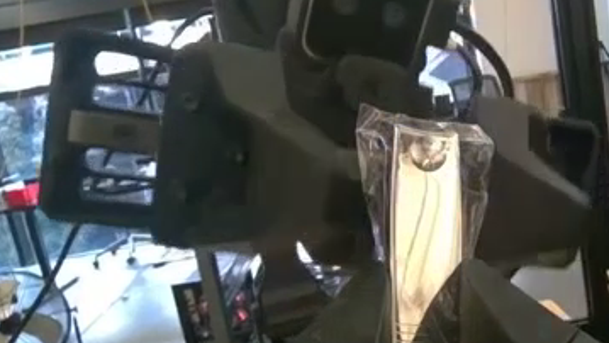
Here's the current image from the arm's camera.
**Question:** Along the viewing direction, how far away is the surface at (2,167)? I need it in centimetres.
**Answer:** 459.6

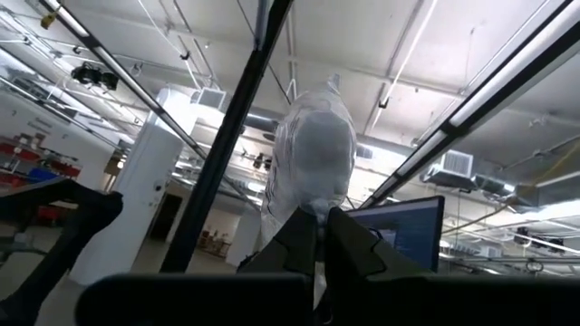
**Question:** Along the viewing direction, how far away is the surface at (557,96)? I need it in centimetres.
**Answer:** 249.5

